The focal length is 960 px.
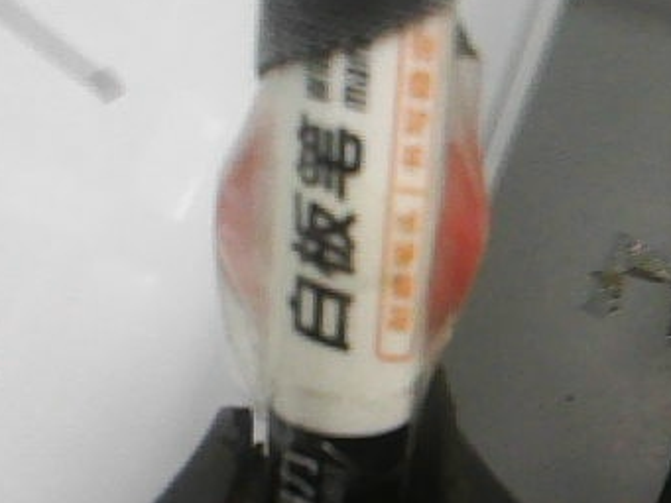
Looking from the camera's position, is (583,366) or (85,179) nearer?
(85,179)

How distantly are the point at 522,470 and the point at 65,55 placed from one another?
88.3cm

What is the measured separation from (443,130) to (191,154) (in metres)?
0.235

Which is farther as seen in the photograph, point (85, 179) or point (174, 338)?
point (174, 338)

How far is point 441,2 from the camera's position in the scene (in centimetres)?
8.8

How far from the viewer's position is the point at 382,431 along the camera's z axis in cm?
10.1

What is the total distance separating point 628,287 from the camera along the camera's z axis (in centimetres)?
109.2

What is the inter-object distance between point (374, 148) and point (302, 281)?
0.051 feet

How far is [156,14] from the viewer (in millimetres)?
303

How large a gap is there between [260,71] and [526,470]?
3.373 feet

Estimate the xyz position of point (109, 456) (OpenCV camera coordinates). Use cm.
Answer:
(-7.5, 6.8, 32.1)

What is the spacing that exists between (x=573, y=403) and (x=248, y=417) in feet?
3.281

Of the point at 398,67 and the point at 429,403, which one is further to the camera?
the point at 429,403

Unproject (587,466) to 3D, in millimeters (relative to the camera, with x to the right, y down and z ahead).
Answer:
(274, 235, 1053)

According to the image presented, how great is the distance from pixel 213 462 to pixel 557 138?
1.090m

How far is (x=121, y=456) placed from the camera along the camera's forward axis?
324 mm

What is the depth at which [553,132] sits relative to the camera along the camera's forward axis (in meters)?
1.152

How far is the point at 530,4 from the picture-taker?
1.381 ft

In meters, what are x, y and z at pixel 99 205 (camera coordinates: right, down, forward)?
(-0.074, -0.014, 0.301)

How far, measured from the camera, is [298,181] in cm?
9.3

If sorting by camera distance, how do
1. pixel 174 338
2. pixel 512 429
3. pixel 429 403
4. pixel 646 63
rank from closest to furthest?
pixel 429 403 → pixel 174 338 → pixel 512 429 → pixel 646 63

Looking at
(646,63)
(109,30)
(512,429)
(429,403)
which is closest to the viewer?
(429,403)

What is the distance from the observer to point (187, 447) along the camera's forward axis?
342 millimetres
